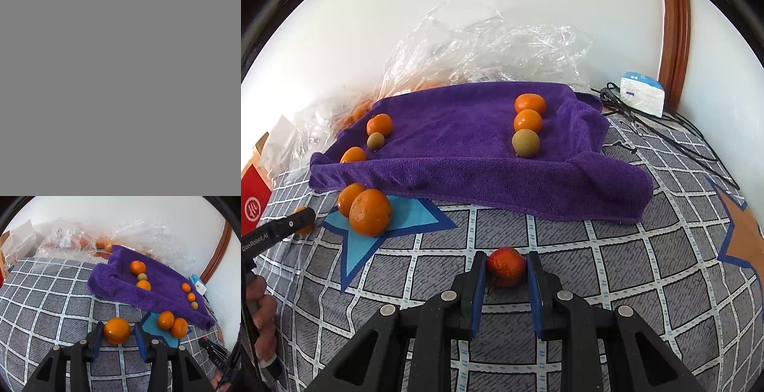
- farther target (the large orange at pixel column 117, row 332, the grey checked bedspread at pixel column 45, row 294): The grey checked bedspread.
- range delta the spot at pixel column 76, row 245 minus the spot at pixel column 43, row 321: 103 millimetres.
- lens-to-spot at pixel column 125, row 327 distance: 106 millimetres.
- farther from lens, the spot at pixel column 73, row 265 or the spot at pixel column 43, row 300: The spot at pixel column 73, row 265.
- the spot at pixel column 196, row 320 depth: 177 millimetres.
